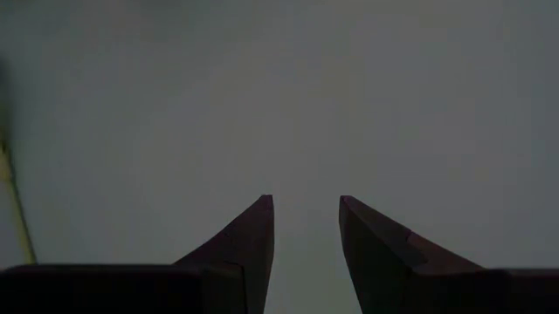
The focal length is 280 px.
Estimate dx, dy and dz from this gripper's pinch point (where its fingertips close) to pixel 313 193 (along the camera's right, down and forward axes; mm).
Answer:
(15, 10, 127)

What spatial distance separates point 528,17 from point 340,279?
300 millimetres

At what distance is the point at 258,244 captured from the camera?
2.84 inches

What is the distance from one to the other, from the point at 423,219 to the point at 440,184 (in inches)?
1.32

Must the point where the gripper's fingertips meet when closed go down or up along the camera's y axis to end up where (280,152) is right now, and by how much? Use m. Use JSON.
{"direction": "up", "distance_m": 0.024}

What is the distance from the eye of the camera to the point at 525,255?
223mm

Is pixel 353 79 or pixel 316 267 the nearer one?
pixel 316 267

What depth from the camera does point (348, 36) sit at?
26.7 cm

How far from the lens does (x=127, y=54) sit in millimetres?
267

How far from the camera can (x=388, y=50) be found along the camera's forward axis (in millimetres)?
263

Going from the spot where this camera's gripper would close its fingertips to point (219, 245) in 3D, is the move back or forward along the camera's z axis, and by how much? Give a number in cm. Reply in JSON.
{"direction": "back", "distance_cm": 4.3}

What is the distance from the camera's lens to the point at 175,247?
0.23 m

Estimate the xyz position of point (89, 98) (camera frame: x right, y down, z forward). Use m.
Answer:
(-0.176, -0.056, 0.258)

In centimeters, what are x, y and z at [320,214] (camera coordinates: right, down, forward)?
(3.1, 4.5, 23.2)

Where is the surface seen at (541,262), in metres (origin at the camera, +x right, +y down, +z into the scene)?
(0.204, 0.081, 0.222)

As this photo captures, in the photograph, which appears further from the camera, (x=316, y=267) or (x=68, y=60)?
(x=68, y=60)

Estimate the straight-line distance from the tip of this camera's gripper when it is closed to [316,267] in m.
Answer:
0.13

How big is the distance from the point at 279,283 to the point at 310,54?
0.20 m

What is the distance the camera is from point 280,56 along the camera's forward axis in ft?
0.86

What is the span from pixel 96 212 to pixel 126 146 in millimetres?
60

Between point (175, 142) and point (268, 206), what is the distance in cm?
17.9

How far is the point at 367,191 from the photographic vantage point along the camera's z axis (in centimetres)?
23.6

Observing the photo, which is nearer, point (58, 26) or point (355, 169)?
point (355, 169)

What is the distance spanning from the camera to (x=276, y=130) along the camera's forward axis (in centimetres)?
24.8

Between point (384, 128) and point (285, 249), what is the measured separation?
0.13 metres
